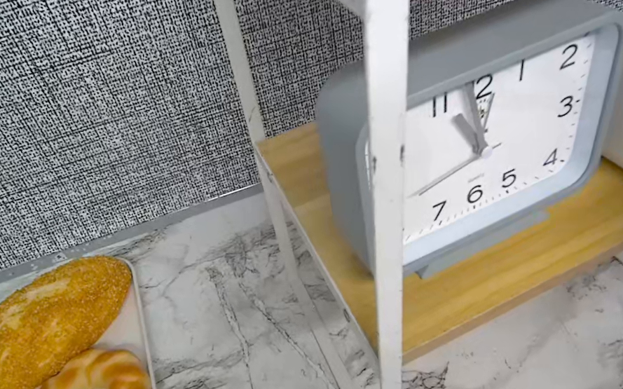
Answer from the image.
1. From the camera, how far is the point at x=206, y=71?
520 mm
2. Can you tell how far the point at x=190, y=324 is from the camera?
432 mm
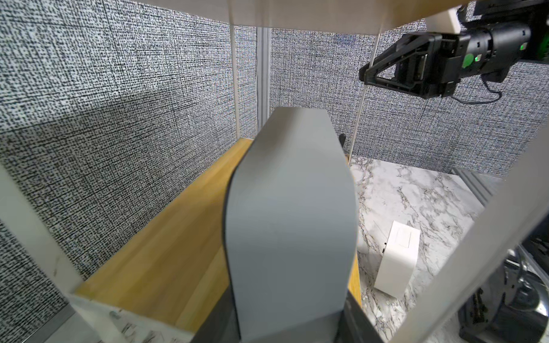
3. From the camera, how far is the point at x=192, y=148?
515 mm
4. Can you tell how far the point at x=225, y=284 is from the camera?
144 mm
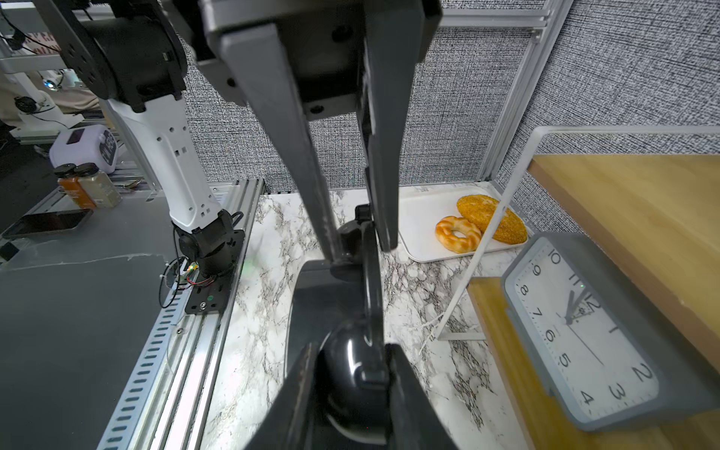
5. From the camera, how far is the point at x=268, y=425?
61 mm
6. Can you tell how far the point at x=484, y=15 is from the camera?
574 mm
